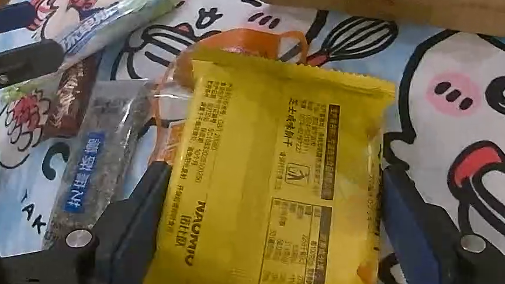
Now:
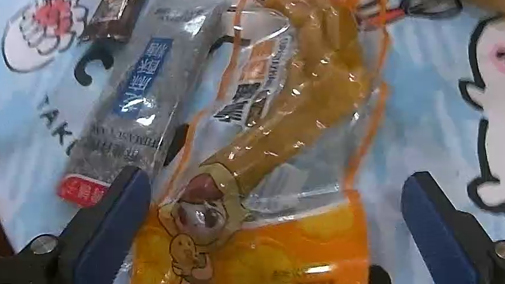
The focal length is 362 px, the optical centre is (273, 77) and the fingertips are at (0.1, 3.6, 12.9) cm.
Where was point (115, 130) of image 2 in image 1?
[67, 224]
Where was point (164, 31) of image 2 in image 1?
[99, 125]
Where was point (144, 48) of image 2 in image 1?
[84, 145]
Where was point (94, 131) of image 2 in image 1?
[54, 227]
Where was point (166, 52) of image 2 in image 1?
[99, 147]
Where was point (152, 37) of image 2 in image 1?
[90, 133]
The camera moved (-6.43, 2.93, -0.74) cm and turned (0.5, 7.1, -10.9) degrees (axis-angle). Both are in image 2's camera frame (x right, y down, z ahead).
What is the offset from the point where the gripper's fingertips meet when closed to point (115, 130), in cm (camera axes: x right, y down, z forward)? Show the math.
In image 1: (67, 224)
Lens distortion: too large to triangulate
Depth ≈ 13.8 cm
Right of the camera ≈ -6.5 cm
Down from the camera ≈ 2.1 cm
From the fingertips = (right, down, depth) - fingertips = (-6.5, 2.1, 13.8) - (0.1, 3.6, 12.9) = (-6.6, -1.5, 0.9) cm
Is that point where the fingertips would close? no
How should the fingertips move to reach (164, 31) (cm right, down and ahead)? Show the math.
In image 1: (99, 125)
Lens distortion: too large to triangulate
Depth ≈ 17.1 cm
Right of the camera ≈ -5.3 cm
Down from the camera ≈ -2.3 cm
From the fingertips = (right, down, depth) - fingertips = (-5.3, -2.3, 17.1) - (0.1, 3.6, 12.9) = (-5.4, -5.9, 4.2) cm
Is that point where the fingertips would close? no
